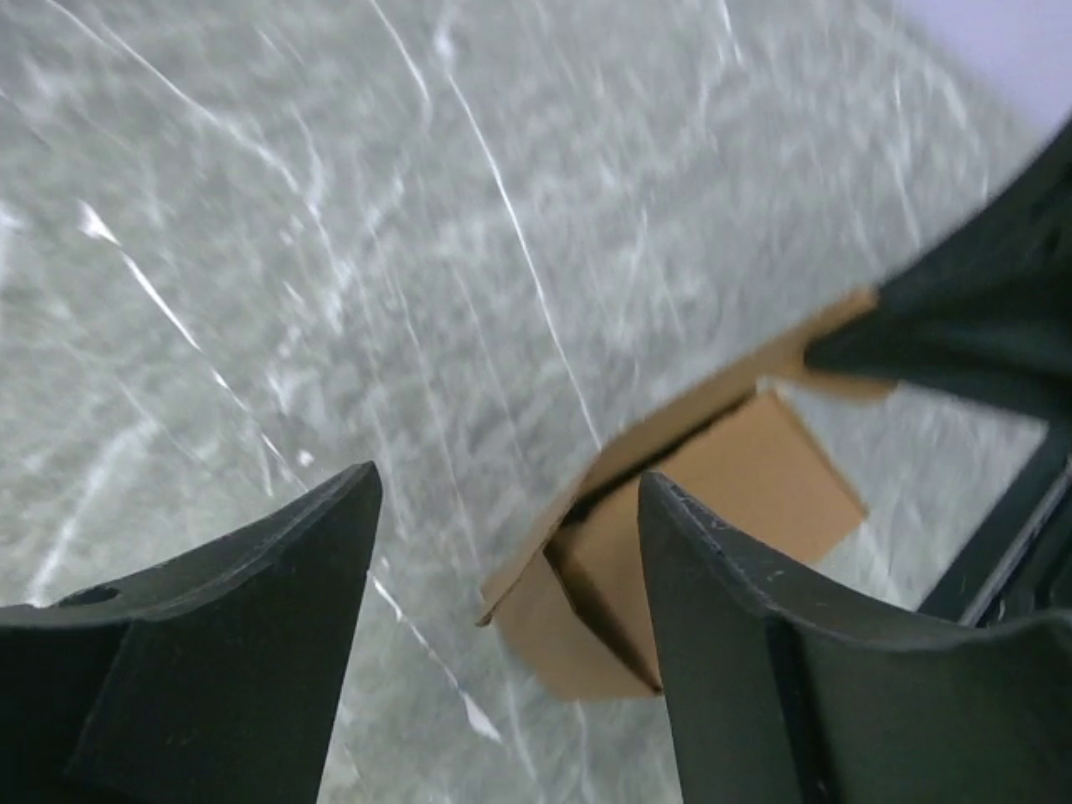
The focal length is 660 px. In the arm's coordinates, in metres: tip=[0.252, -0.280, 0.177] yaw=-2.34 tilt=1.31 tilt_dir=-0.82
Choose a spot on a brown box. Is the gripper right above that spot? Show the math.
Brown box: at (566, 602)
Going straight down, the gripper lands at: (444, 591)
Offset right in the picture ≈ 0.029 m
Offset up in the picture ≈ -0.017 m
Picture right, in the arm's axes = (cos(yaw), sin(yaw)) = (cos(-2.34), sin(-2.34)) = (-0.696, -0.718)
Picture up, in the arm's axes = (-sin(yaw), cos(yaw)) = (0.718, -0.696)
Move = offset right × picture right + offset up × picture up = 0.029 × (-0.696, -0.718) + (-0.017) × (0.718, -0.696) = (-0.032, -0.009) m
Goal = tip + move = (0.252, -0.280) + (-0.032, -0.009) = (0.220, -0.289) m
Distance to move = √((-0.032)² + (-0.009)²) = 0.033 m
Lined up (within 0.02 m)? 0.033 ≥ 0.02, so no
